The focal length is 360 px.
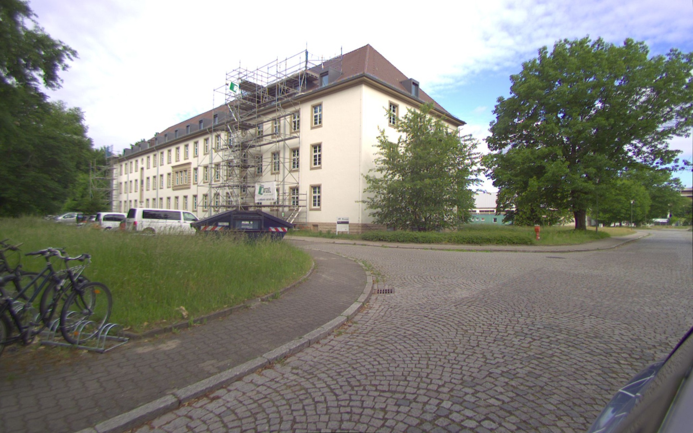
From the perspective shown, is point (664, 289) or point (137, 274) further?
point (664, 289)

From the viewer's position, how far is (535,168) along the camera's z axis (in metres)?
34.2

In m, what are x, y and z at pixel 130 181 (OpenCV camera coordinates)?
(-39.16, -5.53, 66.21)

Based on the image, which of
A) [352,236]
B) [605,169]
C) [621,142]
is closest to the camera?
[352,236]

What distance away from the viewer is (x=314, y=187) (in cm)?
3632

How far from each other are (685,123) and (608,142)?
5320 millimetres

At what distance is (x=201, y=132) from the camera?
46075 mm

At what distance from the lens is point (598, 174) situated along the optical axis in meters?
31.7

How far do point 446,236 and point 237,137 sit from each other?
27840 millimetres

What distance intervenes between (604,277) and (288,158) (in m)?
28.4

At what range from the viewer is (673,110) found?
97.7 feet

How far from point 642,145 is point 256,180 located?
1437 inches

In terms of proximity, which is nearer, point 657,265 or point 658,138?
point 657,265

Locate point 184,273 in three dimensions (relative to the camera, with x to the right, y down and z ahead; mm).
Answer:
(-2870, 1073, 6540)

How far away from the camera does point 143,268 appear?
6000 millimetres

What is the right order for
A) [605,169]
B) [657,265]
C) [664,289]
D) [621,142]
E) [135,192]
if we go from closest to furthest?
[664,289], [657,265], [605,169], [621,142], [135,192]

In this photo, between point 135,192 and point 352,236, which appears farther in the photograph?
point 135,192

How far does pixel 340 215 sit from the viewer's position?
29.2m

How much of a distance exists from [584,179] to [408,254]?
21.8m

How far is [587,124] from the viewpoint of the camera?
28.8 m

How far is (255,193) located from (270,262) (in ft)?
79.6

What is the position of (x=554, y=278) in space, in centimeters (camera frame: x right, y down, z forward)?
(506, 152, 853)

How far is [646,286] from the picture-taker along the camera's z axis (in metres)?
7.58
